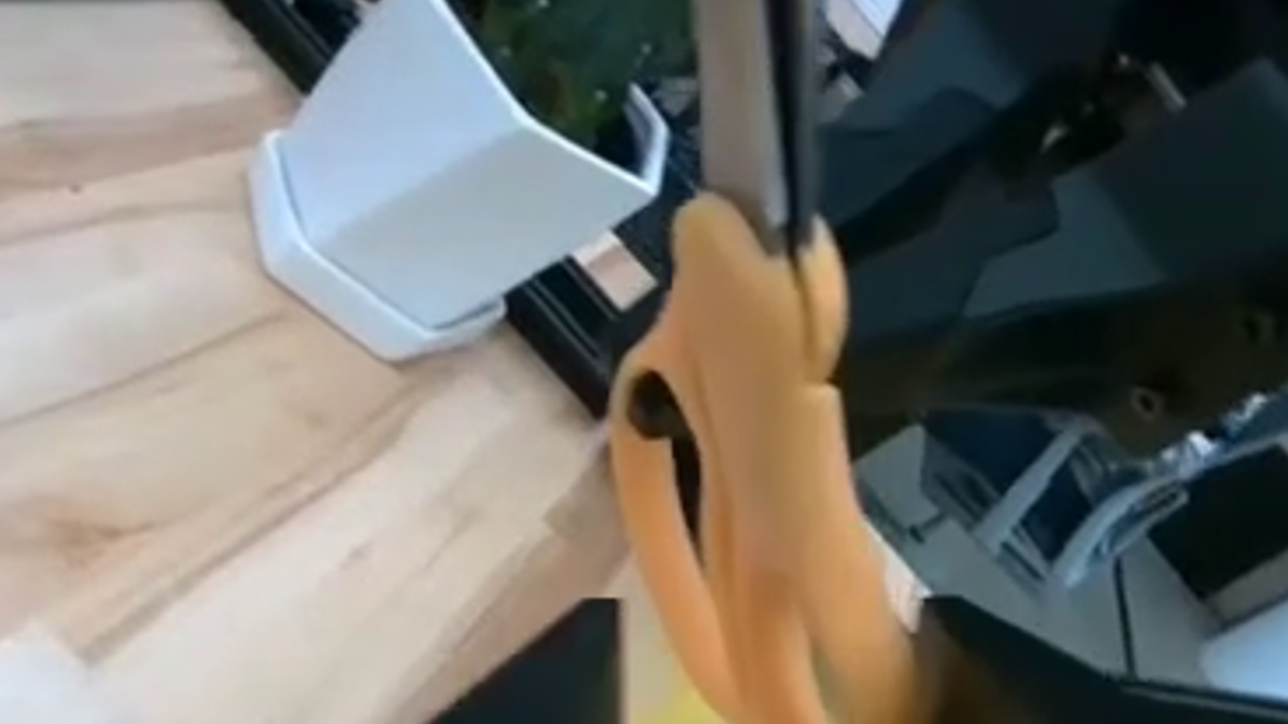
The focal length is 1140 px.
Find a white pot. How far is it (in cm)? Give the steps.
Pixel: (428, 197)
Opposite edges: (333, 58), (543, 268)
Apparent size = √((543 - 333)² + (268 - 58)²) = 297 px
Physical size ≈ 11.9 cm
Depth = focal length · physical size / apparent size = 1140 · 11.9 / 297 = 45.7 cm
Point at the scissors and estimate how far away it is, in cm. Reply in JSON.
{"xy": [778, 603], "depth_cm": 10.1}
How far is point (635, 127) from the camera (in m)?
0.51
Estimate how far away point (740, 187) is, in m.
0.09
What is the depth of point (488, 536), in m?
0.49
